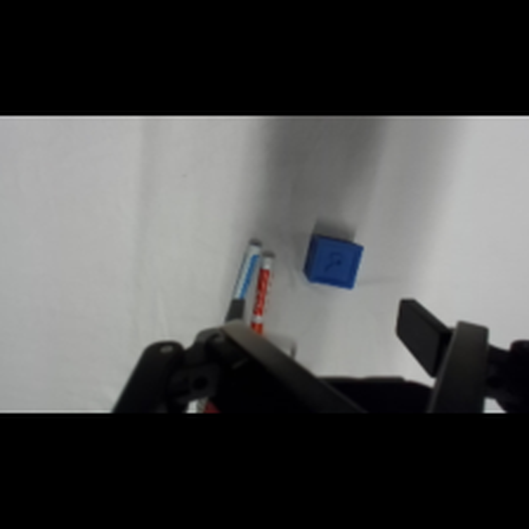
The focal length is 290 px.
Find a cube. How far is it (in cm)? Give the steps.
Position in the image: (329, 260)
Endpoints: (327, 283), (338, 240)
Size in the image = sqrt((338 - 327)^2 + (283 - 240)^2) = 44 px
Real size: about 5.3 cm
Distance from the camera = focal length * real size / size in the image = 290 * 5.3 / 44 = 34.9 cm
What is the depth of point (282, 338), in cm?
41.0
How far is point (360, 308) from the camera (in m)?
0.402
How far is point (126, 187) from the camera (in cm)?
37.2
